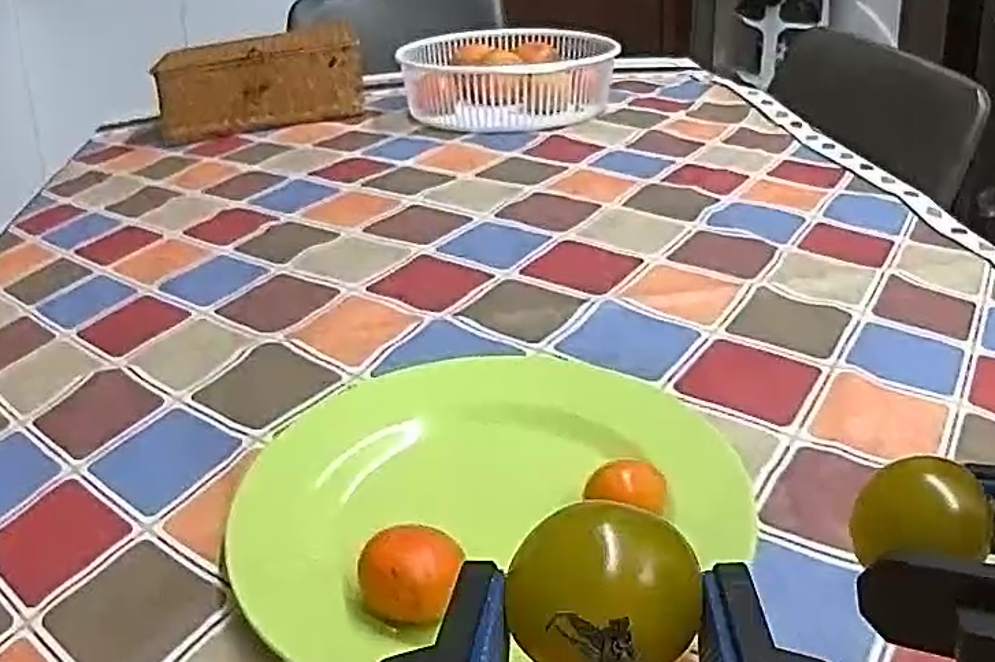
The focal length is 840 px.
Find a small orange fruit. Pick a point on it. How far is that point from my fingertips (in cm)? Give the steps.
Where the fingertips would meet: at (600, 592), depth ≈ 13.1 cm
Small orange fruit: at (409, 564), depth ≈ 28.6 cm
Ahead = object depth - fingertip depth = 28.6 - 13.1 = 15.5 cm
Right of the fingertips ≈ -6.7 cm
Down from the fingertips ≈ 3.2 cm
Straight-line distance = √(ahead² + right² + down²) = √(15.5² + (-6.7)² + 3.2²) = 17.2 cm
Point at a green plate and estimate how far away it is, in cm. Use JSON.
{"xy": [471, 446], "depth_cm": 39.6}
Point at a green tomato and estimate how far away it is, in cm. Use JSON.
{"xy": [920, 502], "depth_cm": 14.4}
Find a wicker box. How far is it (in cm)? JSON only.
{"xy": [304, 75], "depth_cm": 90.2}
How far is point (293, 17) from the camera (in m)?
1.213
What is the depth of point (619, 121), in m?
0.911
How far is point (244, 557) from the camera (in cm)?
30.8
